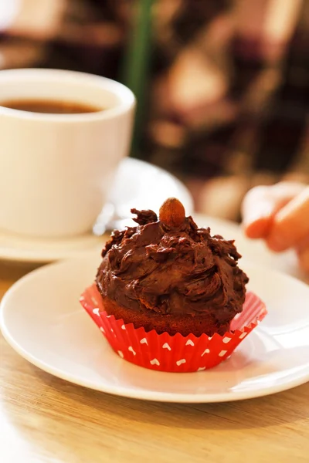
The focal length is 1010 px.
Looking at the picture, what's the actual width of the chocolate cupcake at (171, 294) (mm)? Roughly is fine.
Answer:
60 mm
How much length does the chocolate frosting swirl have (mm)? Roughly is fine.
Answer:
Looks like 58 mm.
